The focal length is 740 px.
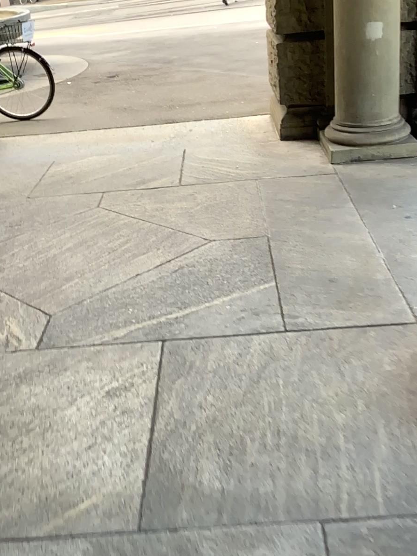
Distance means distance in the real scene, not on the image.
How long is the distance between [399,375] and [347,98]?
281 centimetres

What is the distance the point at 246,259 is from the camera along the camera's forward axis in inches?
140

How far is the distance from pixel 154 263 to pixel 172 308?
19.3 inches

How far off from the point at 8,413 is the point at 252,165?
2772 millimetres

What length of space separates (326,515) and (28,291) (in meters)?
1.91

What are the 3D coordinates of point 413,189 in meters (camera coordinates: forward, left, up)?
(4.23, -1.17, 0.50)

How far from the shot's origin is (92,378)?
273 cm

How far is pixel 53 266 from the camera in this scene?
368 centimetres

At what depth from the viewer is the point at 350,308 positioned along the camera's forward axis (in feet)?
9.94

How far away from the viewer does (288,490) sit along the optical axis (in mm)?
2117

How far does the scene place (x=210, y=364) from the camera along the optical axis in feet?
9.04

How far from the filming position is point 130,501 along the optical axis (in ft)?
7.02

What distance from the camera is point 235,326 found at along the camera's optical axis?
3.00m

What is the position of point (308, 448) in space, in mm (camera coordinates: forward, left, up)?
(2273, -301, -509)

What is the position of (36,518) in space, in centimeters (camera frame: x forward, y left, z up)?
(211, 48, -66)

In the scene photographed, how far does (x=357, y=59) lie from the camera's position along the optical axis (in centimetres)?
476
